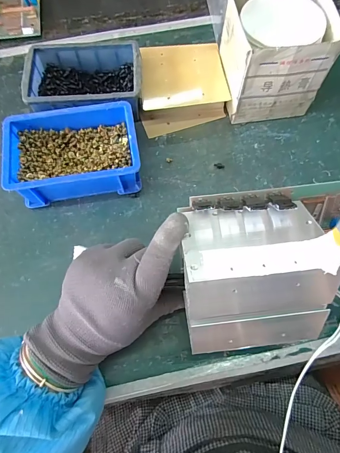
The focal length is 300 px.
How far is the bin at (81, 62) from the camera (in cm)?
39.4
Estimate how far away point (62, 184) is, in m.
0.329
